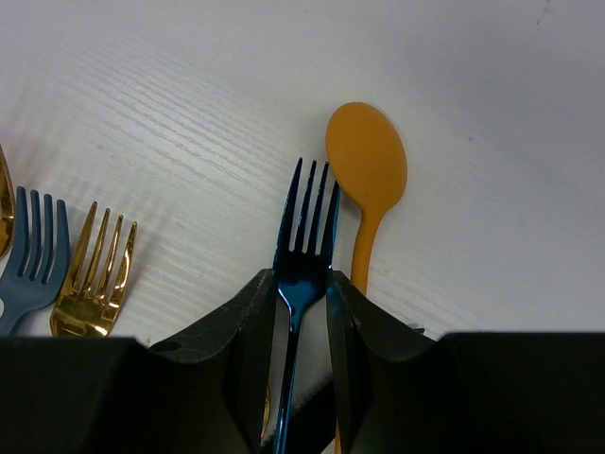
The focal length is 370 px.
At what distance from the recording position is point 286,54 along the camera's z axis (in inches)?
6.13

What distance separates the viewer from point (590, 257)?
0.164 meters

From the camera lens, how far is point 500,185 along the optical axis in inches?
6.37

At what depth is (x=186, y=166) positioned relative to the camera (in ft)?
0.496

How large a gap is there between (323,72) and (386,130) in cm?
3.7

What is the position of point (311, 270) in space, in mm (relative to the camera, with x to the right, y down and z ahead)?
(5, 18, 150)

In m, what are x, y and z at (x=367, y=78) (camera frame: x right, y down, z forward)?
(0.029, -0.063, 0.158)

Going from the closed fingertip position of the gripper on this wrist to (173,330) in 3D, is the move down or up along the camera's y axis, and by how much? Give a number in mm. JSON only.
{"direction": "down", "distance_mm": 21}

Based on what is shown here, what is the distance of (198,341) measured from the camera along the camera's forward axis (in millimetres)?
76

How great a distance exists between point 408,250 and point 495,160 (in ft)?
0.183

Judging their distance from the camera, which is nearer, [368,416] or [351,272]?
[368,416]

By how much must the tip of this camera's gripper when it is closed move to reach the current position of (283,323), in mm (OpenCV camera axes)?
(-7, 19, 3)

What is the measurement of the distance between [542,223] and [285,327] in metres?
0.121

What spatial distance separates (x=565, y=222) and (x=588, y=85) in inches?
2.49

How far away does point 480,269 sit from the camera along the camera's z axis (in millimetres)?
160

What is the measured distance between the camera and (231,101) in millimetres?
153

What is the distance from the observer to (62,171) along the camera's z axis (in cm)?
14.7

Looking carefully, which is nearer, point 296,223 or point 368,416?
point 368,416

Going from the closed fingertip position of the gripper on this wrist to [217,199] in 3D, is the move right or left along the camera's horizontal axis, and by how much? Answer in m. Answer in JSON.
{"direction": "left", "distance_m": 0.033}

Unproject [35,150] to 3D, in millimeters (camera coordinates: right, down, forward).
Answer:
(-105, -30, 146)

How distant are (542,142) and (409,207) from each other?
0.068 metres

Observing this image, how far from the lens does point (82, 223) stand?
146 mm

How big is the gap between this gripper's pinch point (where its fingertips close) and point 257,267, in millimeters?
18

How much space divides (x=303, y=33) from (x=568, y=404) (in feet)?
0.525
